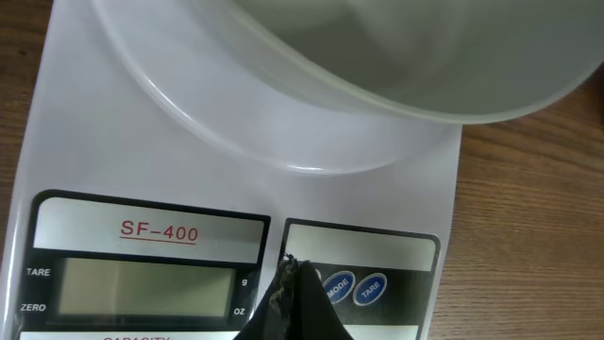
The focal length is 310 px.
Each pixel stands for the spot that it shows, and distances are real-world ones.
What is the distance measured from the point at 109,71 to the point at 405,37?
93 mm

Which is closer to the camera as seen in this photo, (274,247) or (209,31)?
(209,31)

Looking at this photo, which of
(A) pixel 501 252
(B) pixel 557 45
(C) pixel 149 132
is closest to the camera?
(B) pixel 557 45

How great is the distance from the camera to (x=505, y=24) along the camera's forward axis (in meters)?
0.086

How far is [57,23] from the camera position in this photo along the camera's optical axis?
88mm

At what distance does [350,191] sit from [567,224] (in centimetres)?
16.3

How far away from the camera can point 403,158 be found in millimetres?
120

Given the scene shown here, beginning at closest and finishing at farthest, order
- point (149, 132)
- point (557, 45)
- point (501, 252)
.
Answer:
1. point (557, 45)
2. point (149, 132)
3. point (501, 252)

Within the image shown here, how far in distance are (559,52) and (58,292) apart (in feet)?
0.476

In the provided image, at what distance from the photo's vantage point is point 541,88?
62 mm

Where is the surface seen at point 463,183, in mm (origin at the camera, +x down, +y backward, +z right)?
(7, -162, 85)

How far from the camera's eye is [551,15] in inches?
2.99

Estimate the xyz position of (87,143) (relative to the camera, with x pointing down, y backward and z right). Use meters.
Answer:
(-0.008, -0.089, -0.063)

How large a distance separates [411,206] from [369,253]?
0.084 feet

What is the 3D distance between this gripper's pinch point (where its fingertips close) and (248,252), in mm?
21

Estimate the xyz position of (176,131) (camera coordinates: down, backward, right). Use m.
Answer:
(-0.012, -0.095, -0.039)

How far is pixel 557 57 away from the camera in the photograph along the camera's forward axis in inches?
2.63

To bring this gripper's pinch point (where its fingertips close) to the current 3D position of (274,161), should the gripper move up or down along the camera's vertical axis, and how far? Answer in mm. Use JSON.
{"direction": "up", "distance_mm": 37}

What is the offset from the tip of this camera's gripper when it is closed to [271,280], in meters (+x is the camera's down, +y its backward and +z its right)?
(0.005, -0.013, -0.010)

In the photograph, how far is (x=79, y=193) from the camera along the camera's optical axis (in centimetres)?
8.9

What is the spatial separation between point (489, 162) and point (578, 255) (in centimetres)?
9.1

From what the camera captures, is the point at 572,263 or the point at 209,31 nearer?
the point at 209,31

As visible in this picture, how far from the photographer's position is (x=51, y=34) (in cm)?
8.8

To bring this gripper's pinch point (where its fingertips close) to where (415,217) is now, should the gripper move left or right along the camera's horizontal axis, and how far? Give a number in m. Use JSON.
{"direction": "right", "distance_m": 0.047}

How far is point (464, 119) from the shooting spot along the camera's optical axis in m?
0.053

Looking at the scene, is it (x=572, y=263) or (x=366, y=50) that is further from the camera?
(x=572, y=263)

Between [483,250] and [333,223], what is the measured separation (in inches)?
4.05
